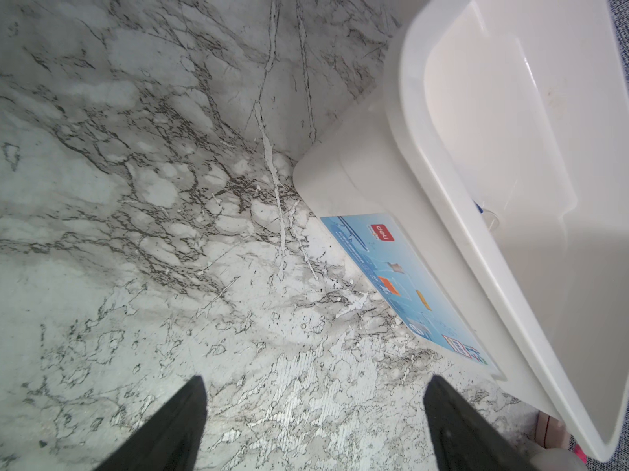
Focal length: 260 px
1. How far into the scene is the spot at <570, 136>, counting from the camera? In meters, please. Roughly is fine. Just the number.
0.26
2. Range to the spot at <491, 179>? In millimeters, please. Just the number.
343
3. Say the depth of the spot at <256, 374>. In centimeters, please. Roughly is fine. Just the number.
24
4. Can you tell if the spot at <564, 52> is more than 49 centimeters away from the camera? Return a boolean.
false
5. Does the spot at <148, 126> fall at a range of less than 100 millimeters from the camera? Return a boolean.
false
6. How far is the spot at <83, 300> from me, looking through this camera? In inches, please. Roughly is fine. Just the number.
7
